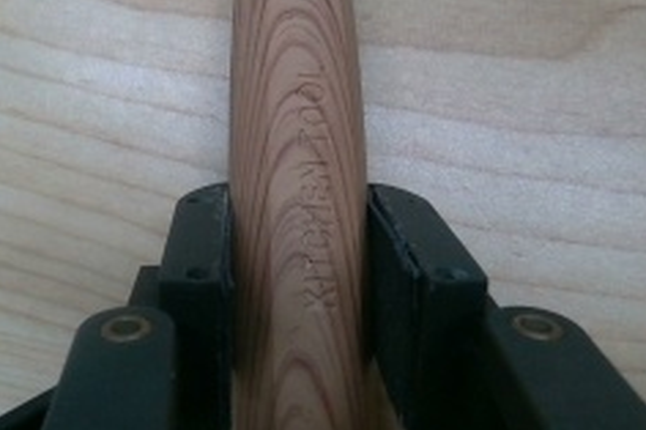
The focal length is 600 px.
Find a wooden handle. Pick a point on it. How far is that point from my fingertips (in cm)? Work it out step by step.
Where the fingertips would meet: at (311, 250), depth ≈ 11.2 cm
Wooden handle: at (296, 121), depth ≈ 8.8 cm
Forward = object depth - fingertip depth = 8.8 - 11.2 = -2.4 cm
Right of the fingertips ≈ -0.4 cm
Down from the fingertips ≈ -2.0 cm
Straight-line distance = √(forward² + right² + down²) = √((-2.4)² + (-0.4)² + (-2.0)²) = 3.1 cm
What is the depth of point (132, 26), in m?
0.121
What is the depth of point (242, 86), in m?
0.091
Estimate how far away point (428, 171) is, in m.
0.113
